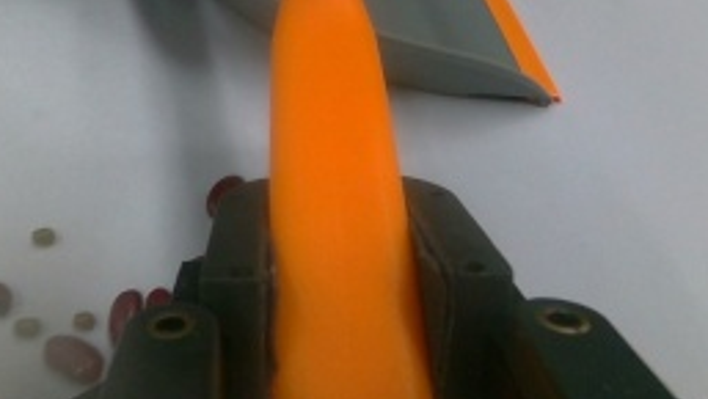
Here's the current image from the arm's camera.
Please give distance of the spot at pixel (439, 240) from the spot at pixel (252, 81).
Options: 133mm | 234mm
133mm
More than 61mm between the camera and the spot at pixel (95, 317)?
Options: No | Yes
Yes
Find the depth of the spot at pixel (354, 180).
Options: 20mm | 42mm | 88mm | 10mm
88mm
